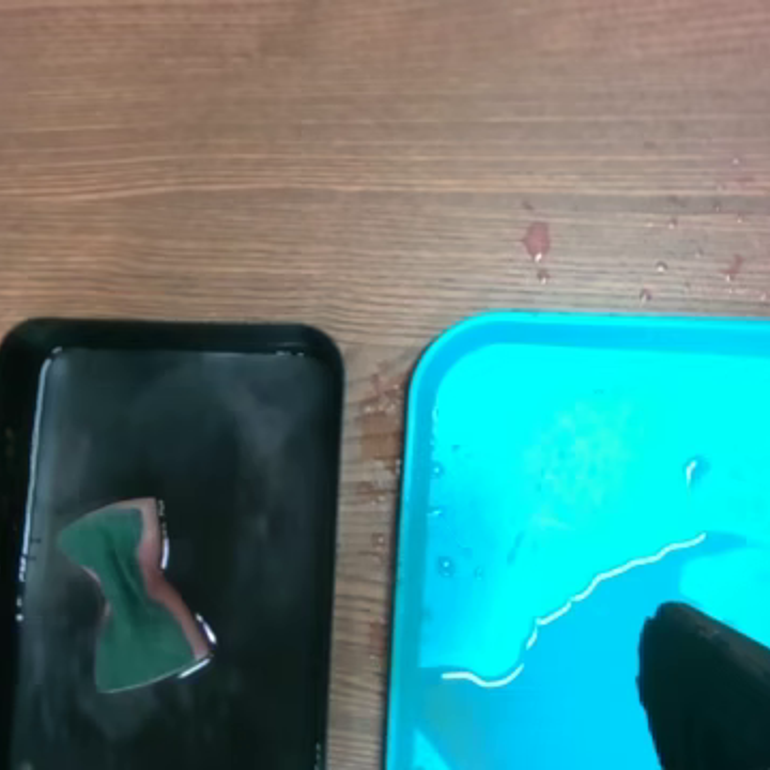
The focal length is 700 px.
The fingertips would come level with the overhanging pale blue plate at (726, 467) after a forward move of 22 cm.
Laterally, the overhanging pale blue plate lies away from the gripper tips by 21 cm to the right.
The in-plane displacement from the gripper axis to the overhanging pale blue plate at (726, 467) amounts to 21 cm to the right and 12 cm down.
